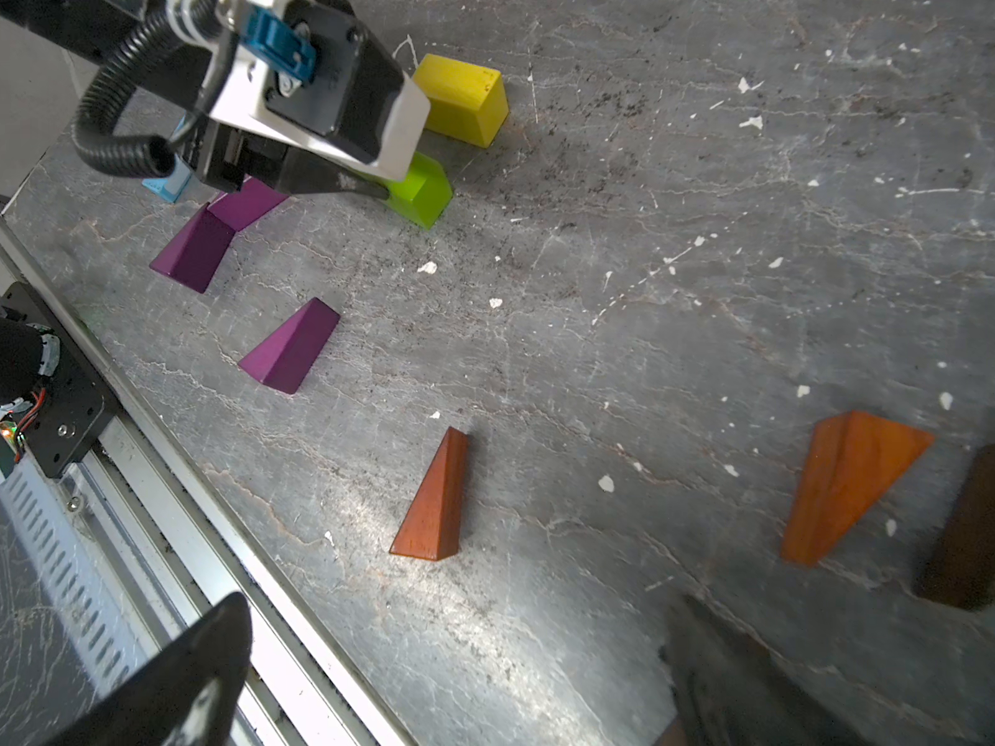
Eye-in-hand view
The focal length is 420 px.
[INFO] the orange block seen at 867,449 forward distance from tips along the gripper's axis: 67 millimetres
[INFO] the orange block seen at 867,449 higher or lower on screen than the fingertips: Higher
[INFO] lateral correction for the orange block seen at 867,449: Right
